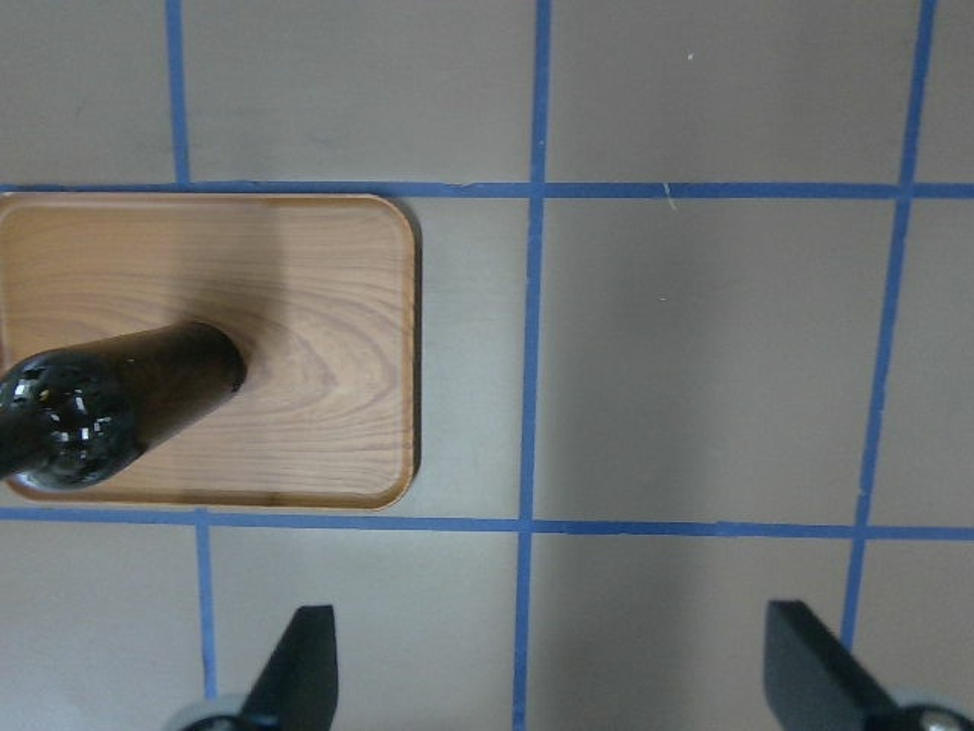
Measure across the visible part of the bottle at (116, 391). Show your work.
Physical size ≈ 6.7 cm
Edge pixels: (106, 340), (131, 462)
Size in pixels = √((131 − 106)² + (462 − 340)²) = 125 px
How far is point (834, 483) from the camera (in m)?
0.500
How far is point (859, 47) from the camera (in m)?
0.445
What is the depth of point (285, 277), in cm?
48.1
